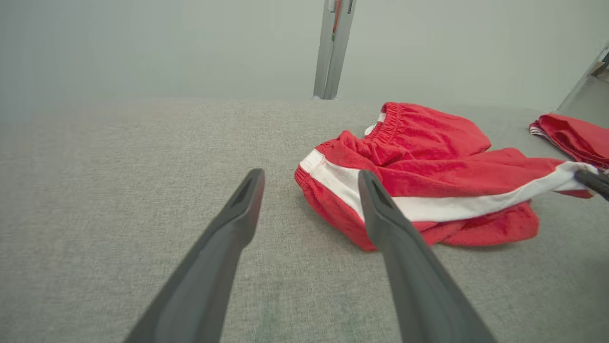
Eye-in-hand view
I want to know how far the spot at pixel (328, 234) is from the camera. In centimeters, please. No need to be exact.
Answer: around 19 centimeters
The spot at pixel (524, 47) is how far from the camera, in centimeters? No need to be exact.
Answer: around 71 centimeters
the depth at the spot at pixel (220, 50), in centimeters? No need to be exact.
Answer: around 59 centimeters
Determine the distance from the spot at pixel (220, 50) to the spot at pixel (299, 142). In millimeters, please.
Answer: around 455 millimeters
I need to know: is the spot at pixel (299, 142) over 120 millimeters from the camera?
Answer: yep
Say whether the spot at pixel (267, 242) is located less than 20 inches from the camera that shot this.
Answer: yep
